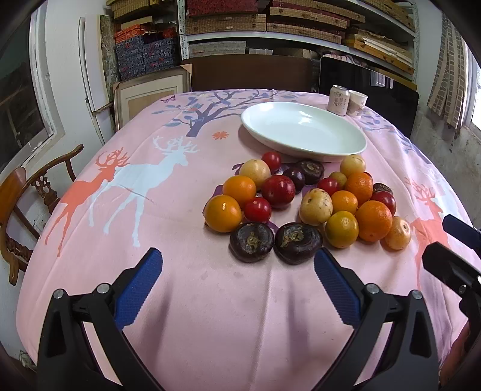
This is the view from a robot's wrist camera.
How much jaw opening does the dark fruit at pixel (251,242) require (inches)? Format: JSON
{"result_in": 1.6}

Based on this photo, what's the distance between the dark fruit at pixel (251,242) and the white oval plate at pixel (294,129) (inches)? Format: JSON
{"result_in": 11.4}

